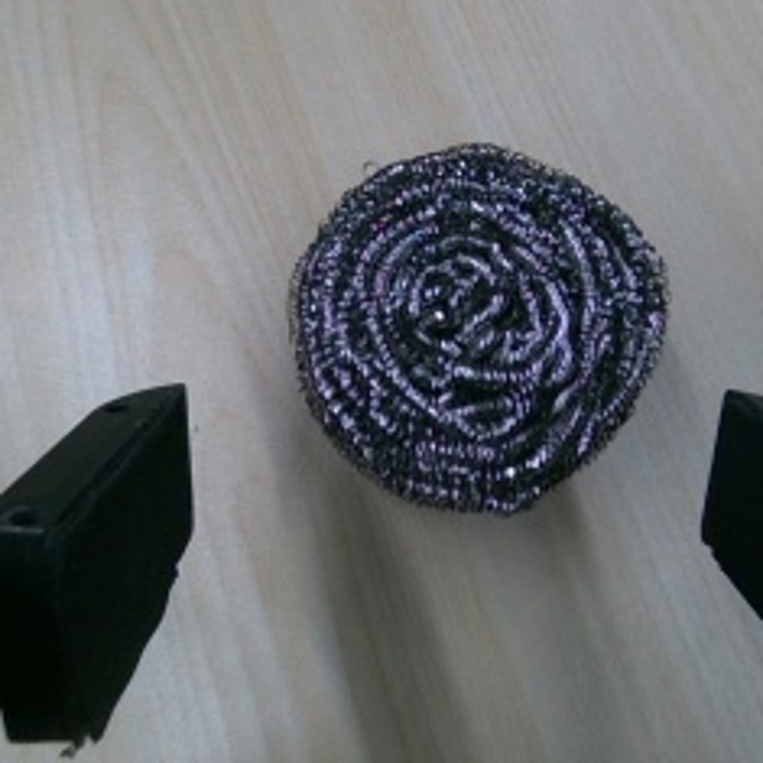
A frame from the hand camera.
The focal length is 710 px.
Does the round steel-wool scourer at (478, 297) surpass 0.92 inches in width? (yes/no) Yes.
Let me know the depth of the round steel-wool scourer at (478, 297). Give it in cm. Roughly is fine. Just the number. 10
